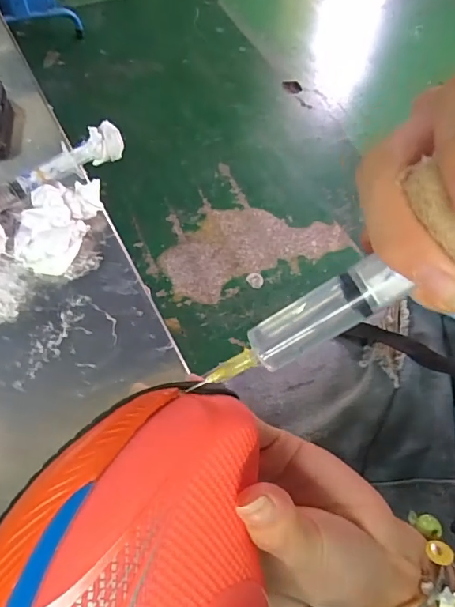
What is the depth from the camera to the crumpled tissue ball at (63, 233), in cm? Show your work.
Edge pixels: (94, 179), (43, 275)
Real span across the line of sight ≈ 7.9 cm
Apparent span = √((94 - 43)² + (275 - 179)²) = 109 px
Focal length ≈ 450 px
Depth = focal length · real span / apparent span = 450 · 7.9 / 109 = 32.6 cm
